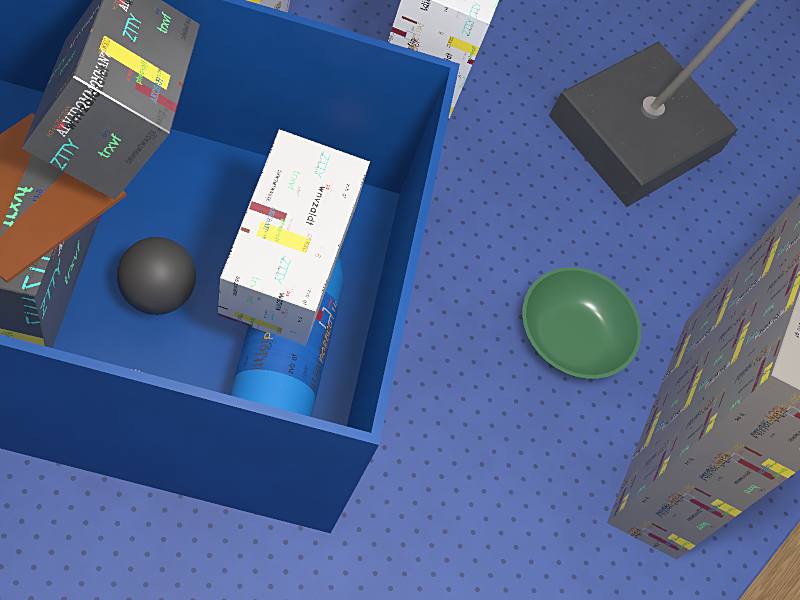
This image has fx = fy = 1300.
Question: Find the distance between the box seen at (291, 237) and the camera.
a) 174.2cm
b) 42.3cm
c) 85.8cm
d) 20.9cm
Answer: c

Question: Between point (793, 297) and the bowl seen at (581, 323), which is further from where the shot was taken?
a) the bowl seen at (581, 323)
b) point (793, 297)
Answer: a

Question: If I'm looking through this camera, how far away is the ball seen at (156, 275)?
a) 92.1cm
b) 62.9cm
Answer: a

Question: Which sits closer to the camera, point (209, 212) or point (83, 545), in this frame?
a) point (209, 212)
b) point (83, 545)
Answer: b

Question: What is the depth value of point (7, 204)?
a) 56.3cm
b) 88.0cm
Answer: b

Question: Estimate the camera's range to point (326, 190).
a) 87.3cm
b) 52.0cm
c) 18.5cm
d) 31.0cm
Answer: a

Question: Please tell me the depth of point (61, 489) as seen from the camera.
a) 46.8cm
b) 89.2cm
Answer: b

